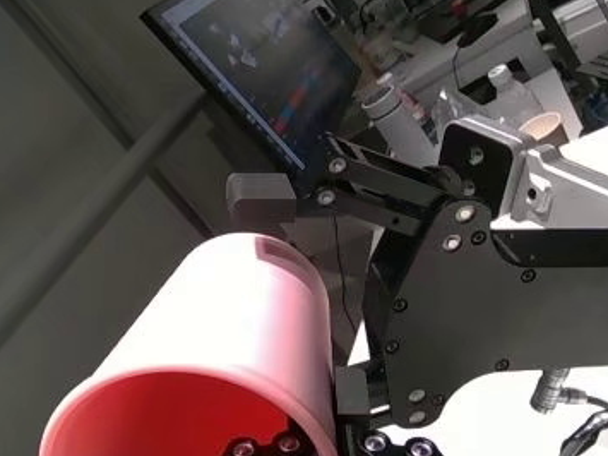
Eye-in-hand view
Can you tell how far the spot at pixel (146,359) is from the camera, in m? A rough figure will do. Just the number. 0.14
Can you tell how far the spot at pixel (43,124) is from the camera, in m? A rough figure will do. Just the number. 1.22
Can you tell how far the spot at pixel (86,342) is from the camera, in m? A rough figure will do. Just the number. 1.08
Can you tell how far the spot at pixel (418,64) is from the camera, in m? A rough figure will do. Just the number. 1.53
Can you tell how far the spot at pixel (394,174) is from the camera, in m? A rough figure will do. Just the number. 0.19
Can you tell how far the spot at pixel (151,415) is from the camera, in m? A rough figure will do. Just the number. 0.19
